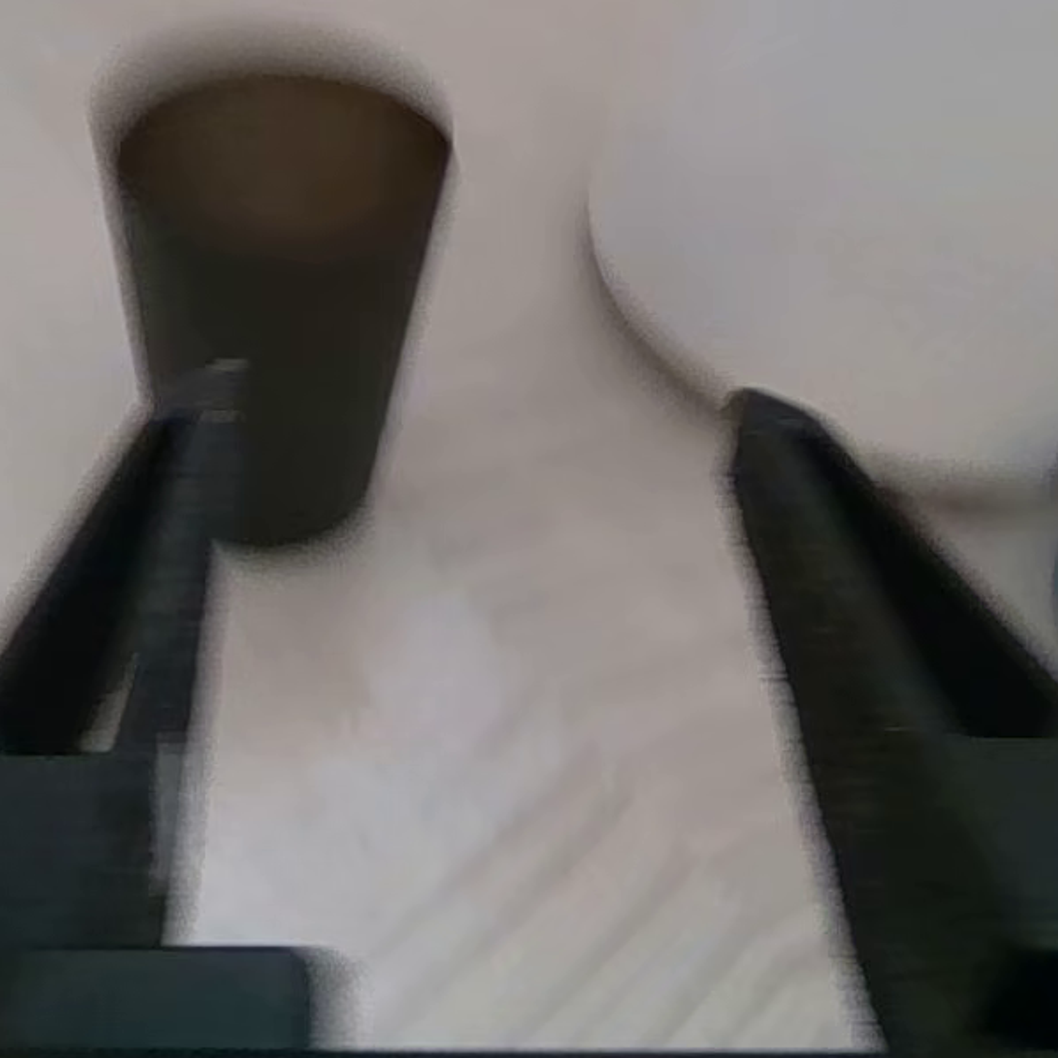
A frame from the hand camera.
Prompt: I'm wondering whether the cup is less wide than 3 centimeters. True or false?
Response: False

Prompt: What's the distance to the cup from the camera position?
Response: 25.0 centimeters

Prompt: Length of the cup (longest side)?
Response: 12.5 centimeters

